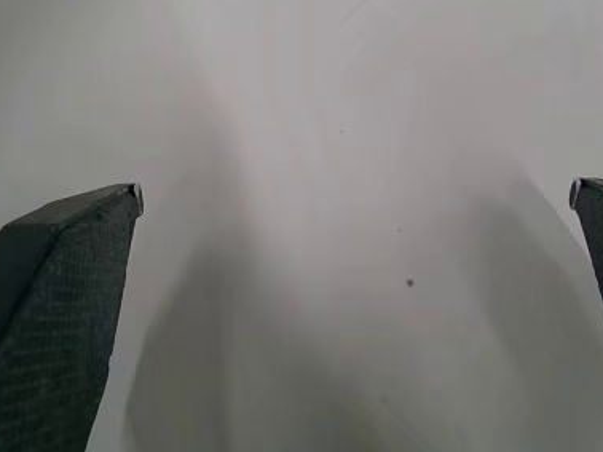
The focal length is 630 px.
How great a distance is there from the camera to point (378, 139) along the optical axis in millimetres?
131

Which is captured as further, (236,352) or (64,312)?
(236,352)

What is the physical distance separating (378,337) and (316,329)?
0.011 meters

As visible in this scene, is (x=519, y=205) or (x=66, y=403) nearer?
(x=66, y=403)

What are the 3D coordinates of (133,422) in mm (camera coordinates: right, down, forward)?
(-27, 32, 106)

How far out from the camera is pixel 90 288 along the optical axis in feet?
0.269

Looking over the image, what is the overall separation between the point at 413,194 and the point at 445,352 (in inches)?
1.29

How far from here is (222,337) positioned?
0.113m

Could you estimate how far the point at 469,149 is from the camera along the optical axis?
0.129 metres

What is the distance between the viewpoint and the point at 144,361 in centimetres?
11.1

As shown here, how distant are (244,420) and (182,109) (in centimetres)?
7.1

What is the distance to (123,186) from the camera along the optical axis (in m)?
0.098

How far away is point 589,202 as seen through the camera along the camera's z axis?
0.093 m

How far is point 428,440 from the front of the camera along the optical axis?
0.101 meters

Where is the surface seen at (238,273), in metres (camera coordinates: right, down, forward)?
(-0.012, 0.009, 0.120)

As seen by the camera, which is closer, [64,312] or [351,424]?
[64,312]

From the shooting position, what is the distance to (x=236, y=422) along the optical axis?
0.344 feet

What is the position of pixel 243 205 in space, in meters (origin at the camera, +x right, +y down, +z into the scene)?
(-0.011, -0.004, 0.127)

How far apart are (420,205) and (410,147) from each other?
0.54 inches

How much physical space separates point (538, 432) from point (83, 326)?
0.070 metres
